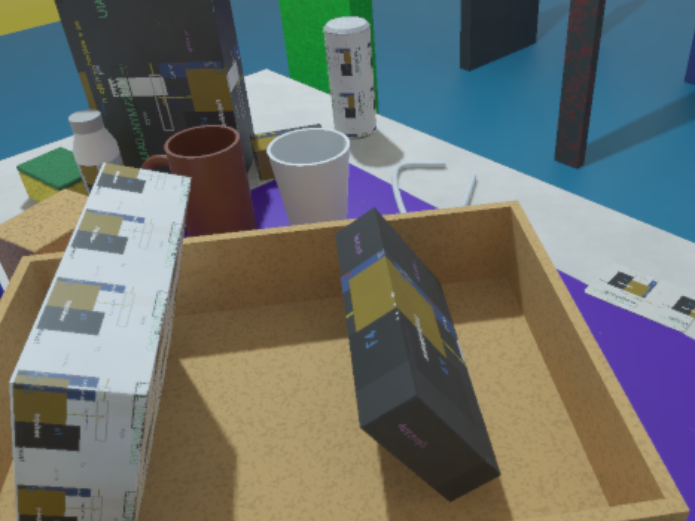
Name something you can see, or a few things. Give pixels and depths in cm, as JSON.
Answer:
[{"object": "cup", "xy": [311, 182], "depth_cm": 62.2}, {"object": "box", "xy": [97, 380], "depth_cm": 31.8}, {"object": "can", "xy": [351, 76], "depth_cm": 80.8}]

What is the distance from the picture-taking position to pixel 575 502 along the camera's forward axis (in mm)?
414

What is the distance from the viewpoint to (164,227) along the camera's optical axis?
42.9cm

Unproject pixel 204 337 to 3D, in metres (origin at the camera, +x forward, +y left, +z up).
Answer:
(0.573, 0.116, -0.063)

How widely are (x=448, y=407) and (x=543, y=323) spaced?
14.0cm

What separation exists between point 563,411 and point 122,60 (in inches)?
22.01

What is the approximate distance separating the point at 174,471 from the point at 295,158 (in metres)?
0.327

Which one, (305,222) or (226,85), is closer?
(305,222)

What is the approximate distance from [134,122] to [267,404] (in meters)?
0.411

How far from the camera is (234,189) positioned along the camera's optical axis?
63.0 cm

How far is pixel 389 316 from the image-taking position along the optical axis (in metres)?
0.425

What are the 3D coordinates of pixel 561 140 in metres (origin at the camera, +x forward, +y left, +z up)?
(2.502, -0.784, 0.437)

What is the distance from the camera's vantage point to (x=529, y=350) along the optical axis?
1.724 ft

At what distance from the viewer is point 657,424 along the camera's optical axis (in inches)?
18.08

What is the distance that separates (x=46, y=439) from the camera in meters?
0.327

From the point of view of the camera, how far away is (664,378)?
0.493 m
